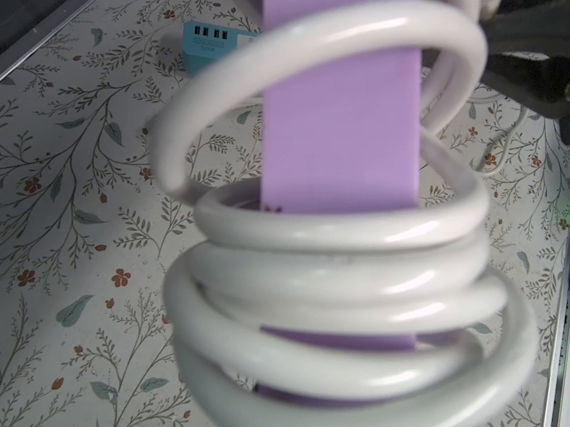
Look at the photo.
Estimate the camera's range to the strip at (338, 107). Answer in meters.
That's 0.059 meters.
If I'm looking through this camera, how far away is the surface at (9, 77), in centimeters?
About 41.2 centimeters.
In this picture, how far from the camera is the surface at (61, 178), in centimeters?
Somewhere near 38.3 centimeters.
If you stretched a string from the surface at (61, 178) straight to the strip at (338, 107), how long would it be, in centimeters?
Close to 40.4 centimeters.
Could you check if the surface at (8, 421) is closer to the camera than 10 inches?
no
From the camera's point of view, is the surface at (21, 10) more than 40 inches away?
no
